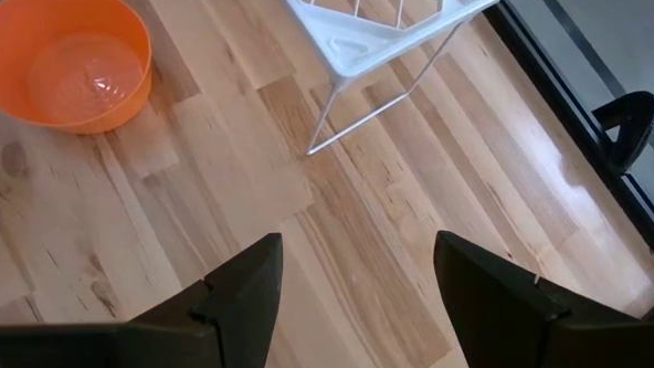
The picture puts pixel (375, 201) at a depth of 32.7 cm.
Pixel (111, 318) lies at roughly 26.7 cm from the camera.
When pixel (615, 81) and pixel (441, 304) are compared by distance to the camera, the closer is pixel (441, 304).
